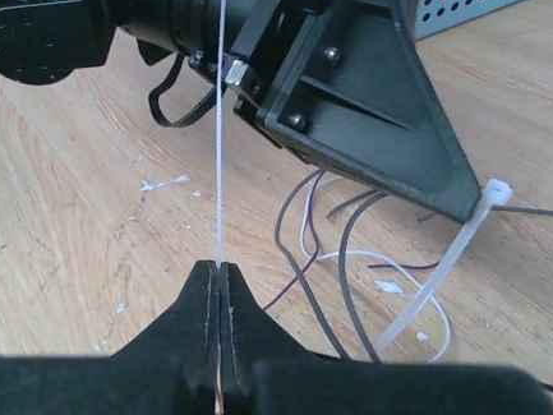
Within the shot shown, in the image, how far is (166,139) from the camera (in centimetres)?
43.8

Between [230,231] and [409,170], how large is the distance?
18.5 cm

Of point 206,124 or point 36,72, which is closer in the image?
point 36,72

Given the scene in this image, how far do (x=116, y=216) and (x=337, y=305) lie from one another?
185mm

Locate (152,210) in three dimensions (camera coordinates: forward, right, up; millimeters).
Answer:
(376, -94, -2)

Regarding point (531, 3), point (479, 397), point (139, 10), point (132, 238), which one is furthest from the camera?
point (531, 3)

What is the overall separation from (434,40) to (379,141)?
0.34m

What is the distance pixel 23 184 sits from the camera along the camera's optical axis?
1.390 ft

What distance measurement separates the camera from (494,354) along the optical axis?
0.27 m

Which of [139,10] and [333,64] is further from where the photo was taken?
[139,10]

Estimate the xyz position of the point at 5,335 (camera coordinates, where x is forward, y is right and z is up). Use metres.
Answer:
(0.312, -0.177, -0.084)

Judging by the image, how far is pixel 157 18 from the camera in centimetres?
23.2

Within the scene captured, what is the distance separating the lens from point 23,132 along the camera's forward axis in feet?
1.60

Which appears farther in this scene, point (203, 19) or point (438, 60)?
point (438, 60)

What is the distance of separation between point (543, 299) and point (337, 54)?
185 millimetres

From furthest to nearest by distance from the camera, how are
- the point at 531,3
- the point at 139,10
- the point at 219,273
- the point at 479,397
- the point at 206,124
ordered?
the point at 531,3 > the point at 206,124 > the point at 139,10 > the point at 219,273 > the point at 479,397

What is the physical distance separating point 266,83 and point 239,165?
0.20m

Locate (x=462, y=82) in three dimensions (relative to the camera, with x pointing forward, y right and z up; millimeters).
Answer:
(434, 155, 105)

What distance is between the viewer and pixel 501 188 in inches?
7.23

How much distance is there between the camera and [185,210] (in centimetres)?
37.1

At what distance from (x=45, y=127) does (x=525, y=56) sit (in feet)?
1.47

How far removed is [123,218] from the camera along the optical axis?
1.226 feet

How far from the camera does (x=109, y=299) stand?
321mm
